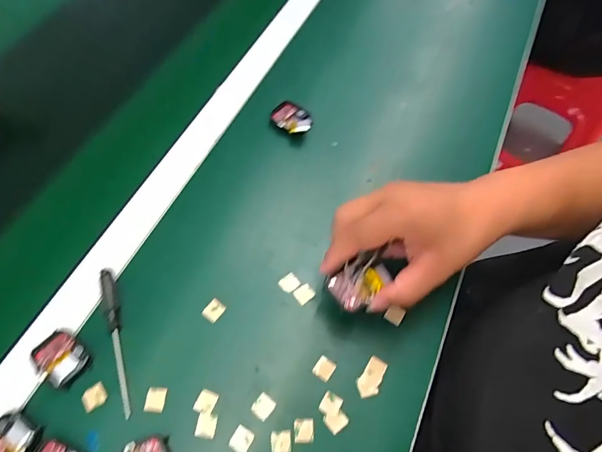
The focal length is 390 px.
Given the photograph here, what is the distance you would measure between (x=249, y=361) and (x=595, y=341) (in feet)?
0.800

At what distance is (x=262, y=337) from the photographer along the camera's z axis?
1.118 feet

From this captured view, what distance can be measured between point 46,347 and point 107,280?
74 mm

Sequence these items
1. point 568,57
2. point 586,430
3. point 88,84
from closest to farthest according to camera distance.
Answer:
point 586,430 < point 568,57 < point 88,84

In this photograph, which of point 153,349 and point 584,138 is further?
point 584,138

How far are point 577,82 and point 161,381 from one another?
1.287 metres

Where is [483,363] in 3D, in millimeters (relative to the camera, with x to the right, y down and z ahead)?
(156, 120, 339)

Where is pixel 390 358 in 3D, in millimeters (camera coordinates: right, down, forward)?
(78, 117, 340)

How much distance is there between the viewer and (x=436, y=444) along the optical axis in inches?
14.31

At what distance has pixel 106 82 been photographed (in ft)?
3.649

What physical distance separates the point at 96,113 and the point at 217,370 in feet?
3.656

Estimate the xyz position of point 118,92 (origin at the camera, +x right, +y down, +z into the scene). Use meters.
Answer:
(-0.545, -0.394, 1.136)

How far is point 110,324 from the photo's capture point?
327 millimetres

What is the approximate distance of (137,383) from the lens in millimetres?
312

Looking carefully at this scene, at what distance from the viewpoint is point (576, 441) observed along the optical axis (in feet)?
0.766

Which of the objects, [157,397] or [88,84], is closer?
[157,397]

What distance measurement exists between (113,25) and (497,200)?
1.051 m

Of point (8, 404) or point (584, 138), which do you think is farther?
point (584, 138)

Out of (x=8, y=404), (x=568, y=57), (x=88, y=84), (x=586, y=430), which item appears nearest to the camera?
(x=586, y=430)

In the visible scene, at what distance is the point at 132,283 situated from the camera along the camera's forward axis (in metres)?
0.352

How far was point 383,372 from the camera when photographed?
0.333 meters

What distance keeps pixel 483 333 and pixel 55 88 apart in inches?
49.41

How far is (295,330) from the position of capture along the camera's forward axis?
1.138 feet
